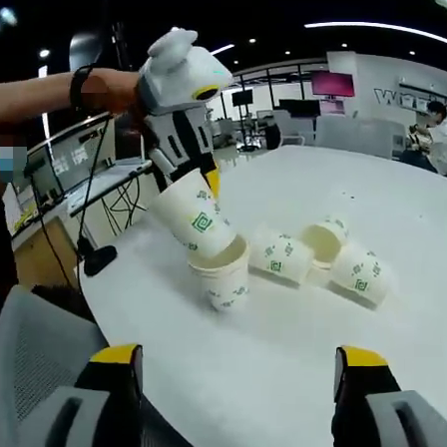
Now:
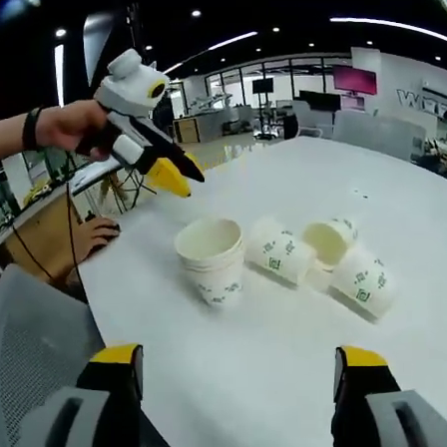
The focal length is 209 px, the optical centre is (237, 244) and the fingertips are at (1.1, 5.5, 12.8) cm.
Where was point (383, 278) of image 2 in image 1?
[378, 267]
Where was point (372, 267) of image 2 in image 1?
[366, 259]
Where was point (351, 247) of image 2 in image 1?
[345, 245]
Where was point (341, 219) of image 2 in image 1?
[333, 219]
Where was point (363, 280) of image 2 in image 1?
[360, 271]
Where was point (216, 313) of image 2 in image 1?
[223, 317]
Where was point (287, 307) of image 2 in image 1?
[290, 305]
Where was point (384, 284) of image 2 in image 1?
[379, 273]
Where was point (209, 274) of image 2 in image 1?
[217, 280]
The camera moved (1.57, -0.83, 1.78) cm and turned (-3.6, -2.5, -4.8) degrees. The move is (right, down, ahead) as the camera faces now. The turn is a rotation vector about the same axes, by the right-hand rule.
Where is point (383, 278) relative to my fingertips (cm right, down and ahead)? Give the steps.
Match in image 1: (378, 267)
Lens distortion: too large to triangulate
Depth ≈ 19.6 cm
Right of the camera ≈ 16.8 cm
Down from the camera ≈ 4.0 cm
From the fingertips = (right, down, depth) - fingertips = (16.8, 4.0, 19.6) - (1.1, 5.5, 12.8) = (15.7, -1.5, 6.8) cm
Would closing now pinch that exact spot? no
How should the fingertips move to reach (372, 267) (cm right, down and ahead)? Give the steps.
Match in image 1: (366, 259)
Lens distortion: significant, but it mostly cancels in the depth
Without the rotation = (366, 259) rotated by (3.6, 2.5, 4.8) degrees = (377, 257)
Shift in y = 257 - 267 = -10 px
Pixels from centre = 257 - 244 = 13 px
Depth = (focal length * move down - pixels from centre * move ahead) / shift = (209 * (-0.83) - 13 * 1.78) / (-10) = (-173.47 - 23.14) / (-10) = -196.61 / (-10) = 19.7 cm
Right of the camera ≈ 15.1 cm
Down from the camera ≈ 2.6 cm
From the fingertips = (right, down, depth) - fingertips = (15.1, 2.6, 19.7) - (1.1, 5.5, 12.8) = (14.0, -2.9, 6.9) cm
Would closing now pinch that exact spot? no
